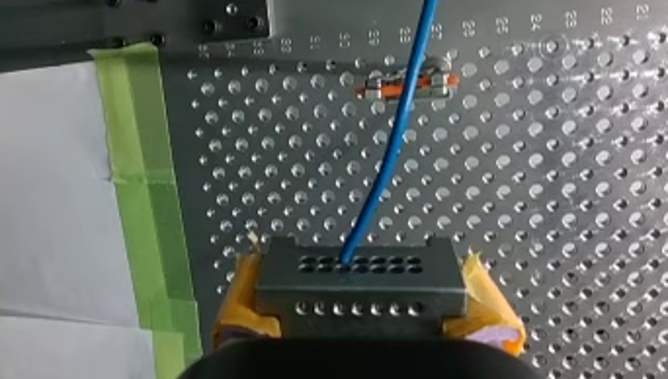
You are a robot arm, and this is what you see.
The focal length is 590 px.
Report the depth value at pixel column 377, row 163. about 15.8 in
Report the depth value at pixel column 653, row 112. about 13.9 in
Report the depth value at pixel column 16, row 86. about 17.9 in
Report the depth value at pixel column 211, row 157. about 16.8 in
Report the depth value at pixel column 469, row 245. about 15.7 in
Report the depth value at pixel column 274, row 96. about 16.0 in
